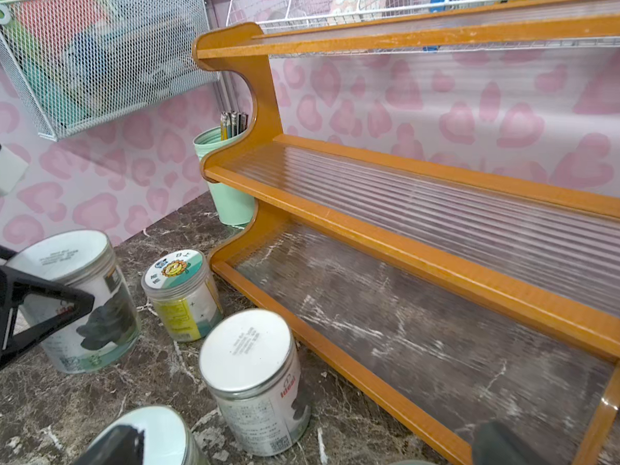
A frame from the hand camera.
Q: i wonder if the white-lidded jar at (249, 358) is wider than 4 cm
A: yep
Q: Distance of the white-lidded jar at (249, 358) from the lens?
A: The white-lidded jar at (249, 358) sits about 300 mm away.
